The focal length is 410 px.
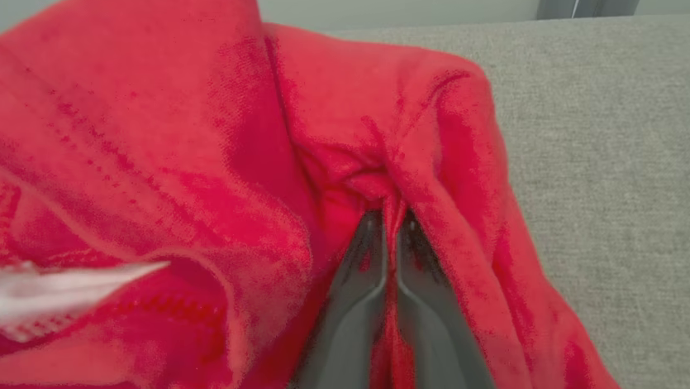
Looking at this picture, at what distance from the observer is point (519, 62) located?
181 mm

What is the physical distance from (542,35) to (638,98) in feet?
0.186

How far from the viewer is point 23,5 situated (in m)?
0.536

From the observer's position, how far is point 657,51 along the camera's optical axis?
168 mm

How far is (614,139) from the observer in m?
0.147

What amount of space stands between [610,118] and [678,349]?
0.289 feet

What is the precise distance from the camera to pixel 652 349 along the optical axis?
11.0 centimetres

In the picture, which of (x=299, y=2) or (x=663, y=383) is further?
(x=299, y=2)

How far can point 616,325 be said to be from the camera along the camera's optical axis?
11.6 cm

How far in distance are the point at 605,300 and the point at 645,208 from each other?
38 mm

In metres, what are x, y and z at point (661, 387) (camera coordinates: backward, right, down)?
(-0.105, 0.090, 0.055)

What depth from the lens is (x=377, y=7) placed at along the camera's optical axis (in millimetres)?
493

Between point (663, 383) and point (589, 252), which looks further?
point (589, 252)

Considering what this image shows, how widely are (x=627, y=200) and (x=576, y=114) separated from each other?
4.2cm

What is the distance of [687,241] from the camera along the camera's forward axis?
12.2 centimetres

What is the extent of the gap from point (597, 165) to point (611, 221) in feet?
0.076

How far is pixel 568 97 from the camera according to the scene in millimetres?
163

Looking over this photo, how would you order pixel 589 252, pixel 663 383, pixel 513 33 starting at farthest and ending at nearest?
pixel 513 33 → pixel 589 252 → pixel 663 383

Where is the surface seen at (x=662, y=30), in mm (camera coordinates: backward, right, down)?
(-176, 149, -78)

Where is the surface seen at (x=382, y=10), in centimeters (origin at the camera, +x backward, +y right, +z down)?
(-49.6, 4.6, -22.6)

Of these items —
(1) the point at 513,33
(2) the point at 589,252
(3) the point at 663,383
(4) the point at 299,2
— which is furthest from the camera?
(4) the point at 299,2

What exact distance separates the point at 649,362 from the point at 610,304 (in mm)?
19
